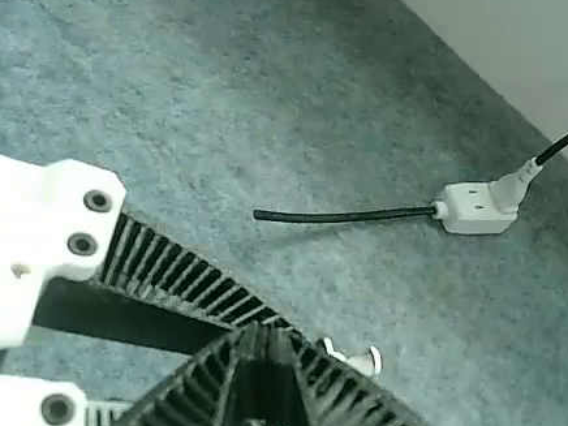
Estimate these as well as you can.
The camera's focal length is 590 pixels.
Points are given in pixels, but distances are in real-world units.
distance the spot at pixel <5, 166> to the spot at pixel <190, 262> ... 3.7 cm
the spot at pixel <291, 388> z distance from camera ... 10.4 cm
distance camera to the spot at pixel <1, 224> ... 10.1 cm
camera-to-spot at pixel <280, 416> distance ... 10.8 cm
